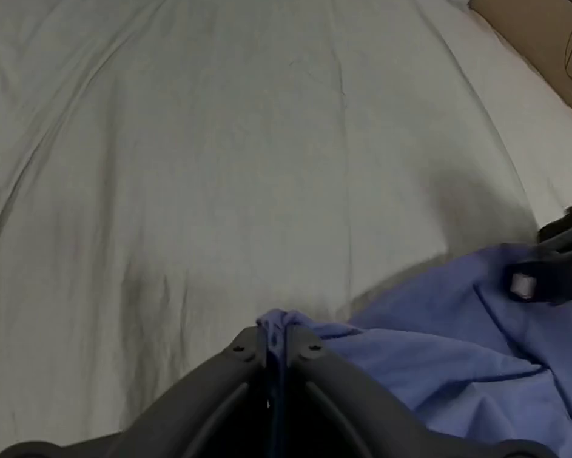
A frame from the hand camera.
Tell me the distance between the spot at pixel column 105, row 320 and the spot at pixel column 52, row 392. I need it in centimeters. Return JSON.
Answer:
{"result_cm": 5.6}
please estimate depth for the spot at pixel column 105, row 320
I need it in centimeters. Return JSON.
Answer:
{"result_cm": 18.5}
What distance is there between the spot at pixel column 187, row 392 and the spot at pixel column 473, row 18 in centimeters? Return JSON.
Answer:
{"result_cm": 100.8}
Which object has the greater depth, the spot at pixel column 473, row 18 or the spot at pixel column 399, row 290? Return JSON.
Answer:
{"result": "spot at pixel column 473, row 18"}
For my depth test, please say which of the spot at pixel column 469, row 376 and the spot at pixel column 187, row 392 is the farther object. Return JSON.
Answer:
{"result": "spot at pixel column 469, row 376"}
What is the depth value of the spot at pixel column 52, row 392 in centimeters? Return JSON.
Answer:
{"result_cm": 15.4}
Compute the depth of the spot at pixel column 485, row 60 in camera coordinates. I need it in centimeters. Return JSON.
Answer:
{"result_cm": 53.5}
